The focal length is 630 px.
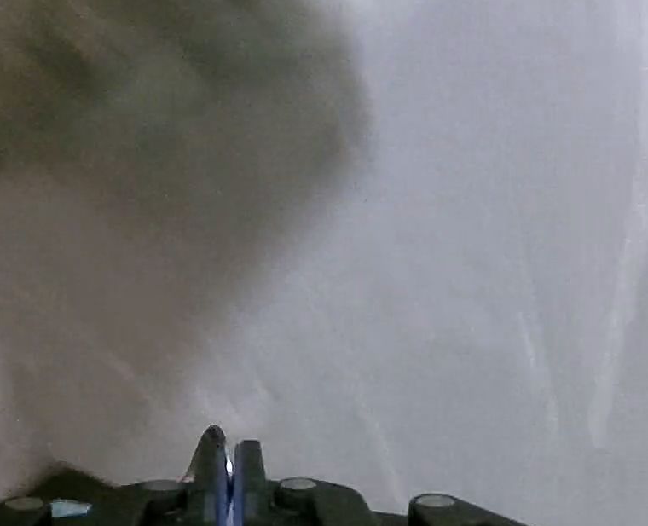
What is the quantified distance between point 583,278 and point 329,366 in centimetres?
13.8

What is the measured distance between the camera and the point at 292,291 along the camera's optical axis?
12.53 inches

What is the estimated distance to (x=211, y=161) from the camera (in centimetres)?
31.1

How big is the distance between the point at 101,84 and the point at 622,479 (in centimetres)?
29.2

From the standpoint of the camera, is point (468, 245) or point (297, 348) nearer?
point (468, 245)

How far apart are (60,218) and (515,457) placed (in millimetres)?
298

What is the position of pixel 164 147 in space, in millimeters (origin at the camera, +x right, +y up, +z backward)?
(-82, 61, -318)

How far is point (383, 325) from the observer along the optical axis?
11.96 inches

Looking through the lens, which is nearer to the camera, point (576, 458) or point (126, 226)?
point (576, 458)

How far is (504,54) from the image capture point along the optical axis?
0.239 m

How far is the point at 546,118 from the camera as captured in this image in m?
0.241

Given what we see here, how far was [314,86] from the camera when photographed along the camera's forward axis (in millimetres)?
276

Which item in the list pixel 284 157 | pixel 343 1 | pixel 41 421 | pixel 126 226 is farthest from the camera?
pixel 41 421

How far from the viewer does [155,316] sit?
1.191 feet

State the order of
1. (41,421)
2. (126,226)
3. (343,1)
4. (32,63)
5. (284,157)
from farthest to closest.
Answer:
1. (41,421)
2. (126,226)
3. (284,157)
4. (343,1)
5. (32,63)

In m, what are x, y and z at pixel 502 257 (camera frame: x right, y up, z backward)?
(0.079, 0.003, -0.269)

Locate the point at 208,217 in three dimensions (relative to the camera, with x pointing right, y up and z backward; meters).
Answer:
(-0.060, 0.024, -0.323)

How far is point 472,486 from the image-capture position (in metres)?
0.314

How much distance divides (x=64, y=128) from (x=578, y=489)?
28.9 cm

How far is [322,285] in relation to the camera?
31.0 centimetres

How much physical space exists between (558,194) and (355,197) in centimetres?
9.2

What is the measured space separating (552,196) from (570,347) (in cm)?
6.9

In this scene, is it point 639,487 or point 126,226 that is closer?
point 639,487
